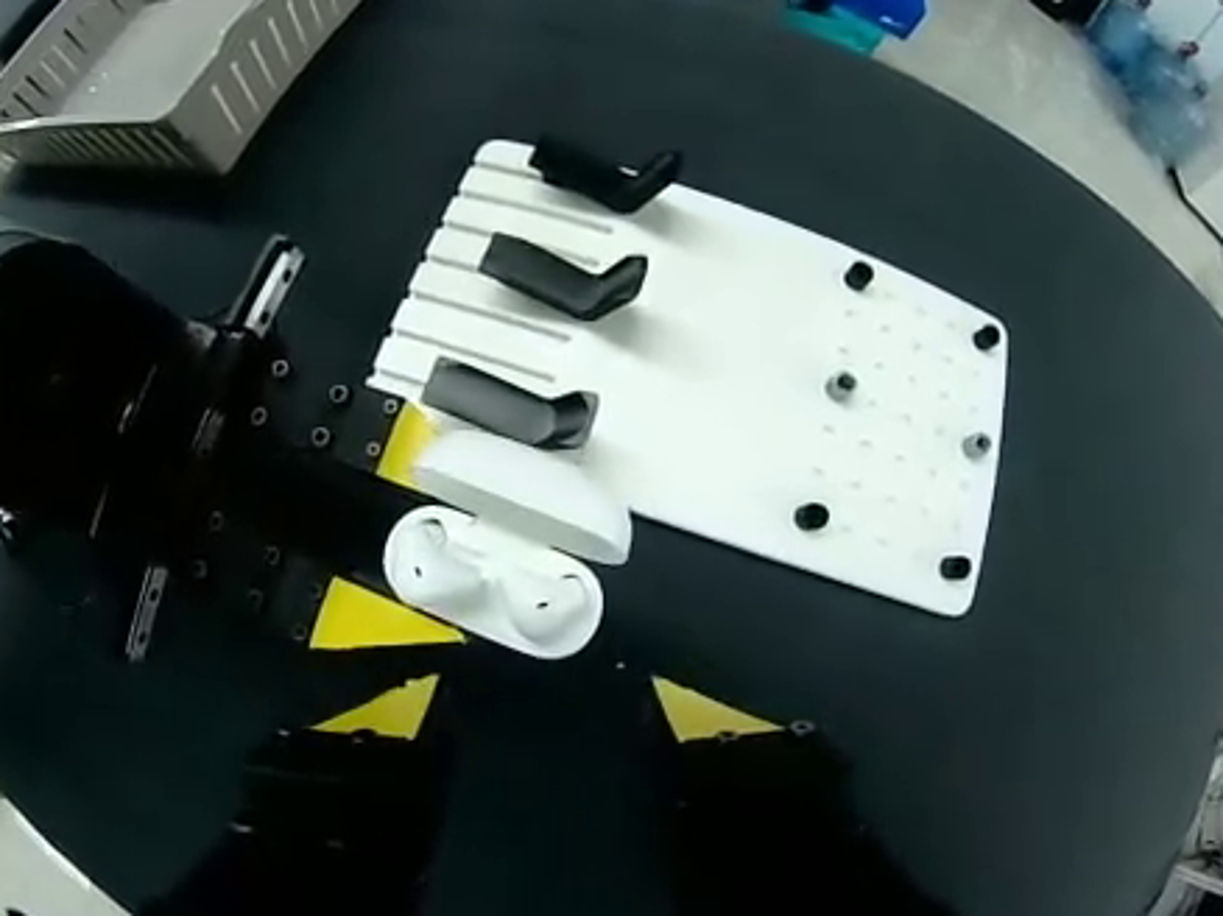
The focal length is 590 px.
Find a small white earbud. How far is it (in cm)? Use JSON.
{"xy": [545, 604], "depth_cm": 11.9}
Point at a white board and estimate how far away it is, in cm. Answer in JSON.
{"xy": [719, 437], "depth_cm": 24.2}
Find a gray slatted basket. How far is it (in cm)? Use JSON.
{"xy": [166, 60], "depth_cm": 33.6}
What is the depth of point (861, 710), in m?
0.223
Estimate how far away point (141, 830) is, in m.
0.226
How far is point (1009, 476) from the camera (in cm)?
23.6
